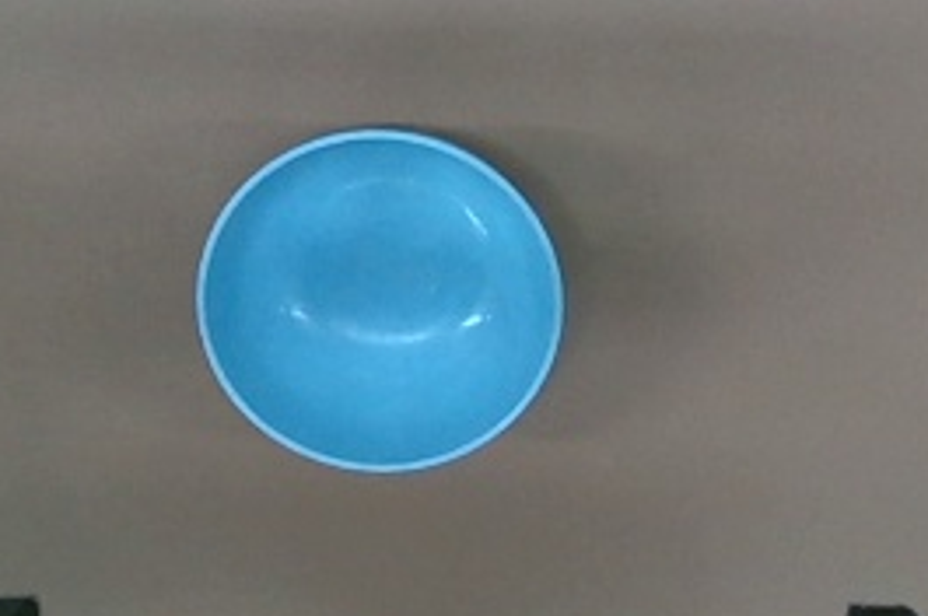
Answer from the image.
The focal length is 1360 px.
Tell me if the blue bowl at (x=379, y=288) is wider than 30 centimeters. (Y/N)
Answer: N
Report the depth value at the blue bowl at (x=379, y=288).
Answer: 53.8 centimeters
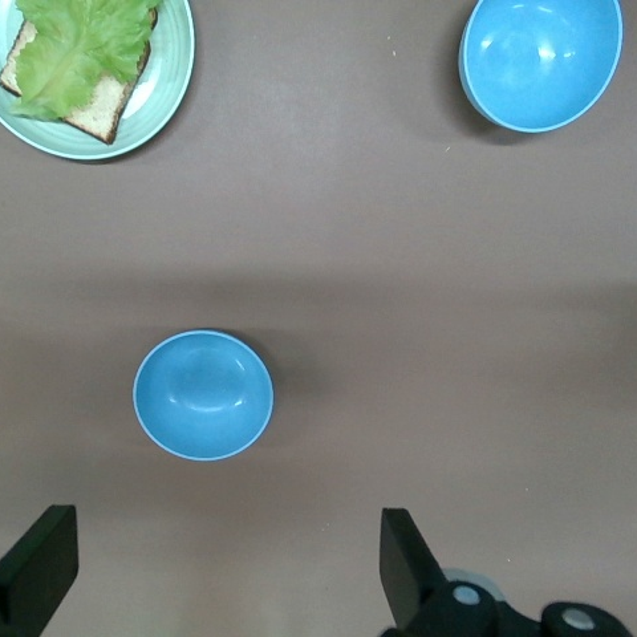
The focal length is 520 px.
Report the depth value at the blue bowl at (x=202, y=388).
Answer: 53.3 centimeters
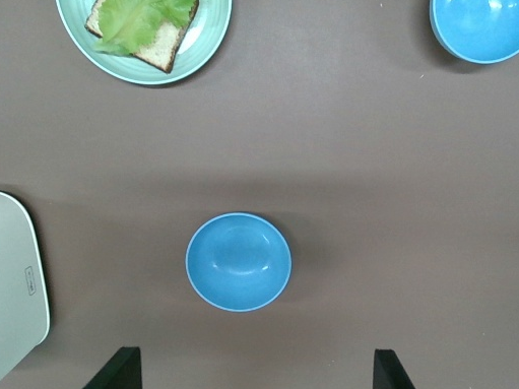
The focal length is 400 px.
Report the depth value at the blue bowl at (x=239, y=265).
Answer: 54.3 centimeters
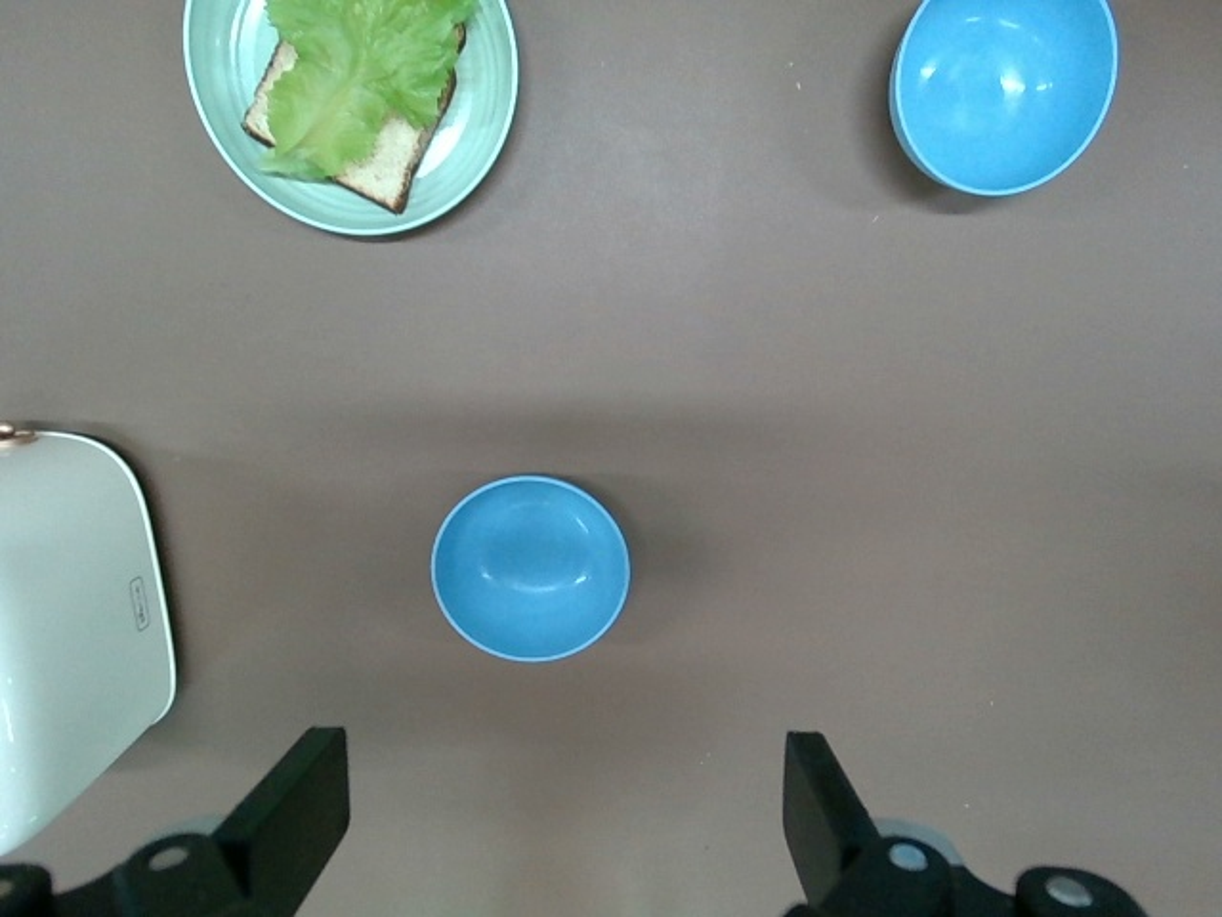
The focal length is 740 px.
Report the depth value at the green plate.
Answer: 44.6 centimeters
